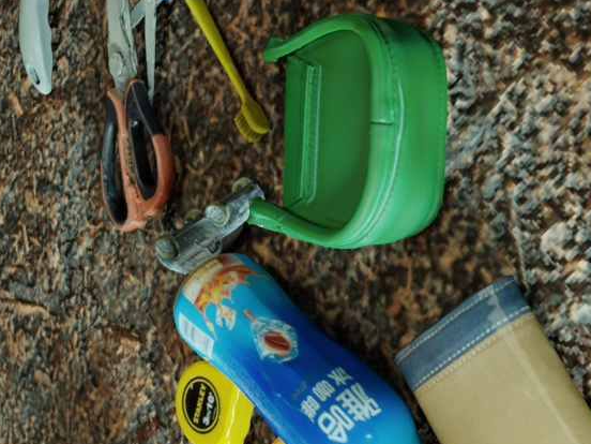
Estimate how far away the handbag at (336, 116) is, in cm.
56.0
